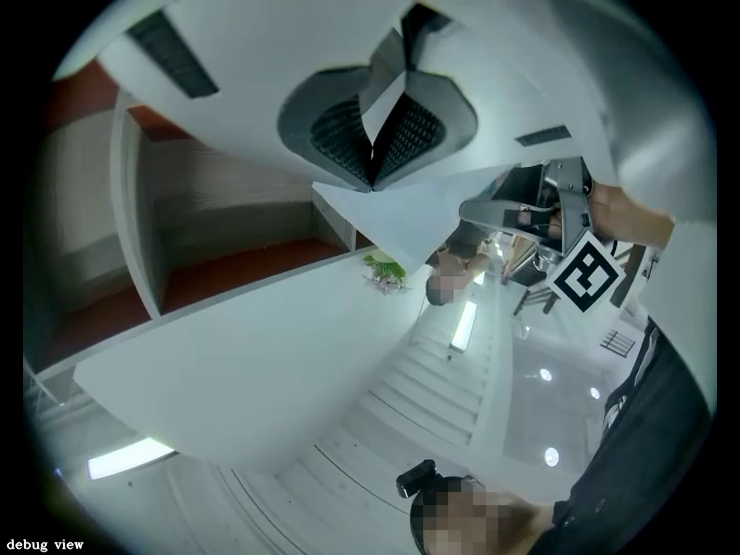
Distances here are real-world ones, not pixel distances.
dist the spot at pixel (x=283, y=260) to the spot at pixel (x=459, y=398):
7.1 ft
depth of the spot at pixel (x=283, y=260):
0.8 ft
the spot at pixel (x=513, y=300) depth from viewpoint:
9.5 ft
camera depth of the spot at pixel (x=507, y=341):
6.6 ft
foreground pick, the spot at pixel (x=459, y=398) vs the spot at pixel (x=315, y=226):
The spot at pixel (x=315, y=226)
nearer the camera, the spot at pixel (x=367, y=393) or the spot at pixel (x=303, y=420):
The spot at pixel (x=303, y=420)
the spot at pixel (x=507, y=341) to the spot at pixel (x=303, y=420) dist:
9.5 ft
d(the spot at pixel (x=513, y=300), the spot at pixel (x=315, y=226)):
13.9 ft
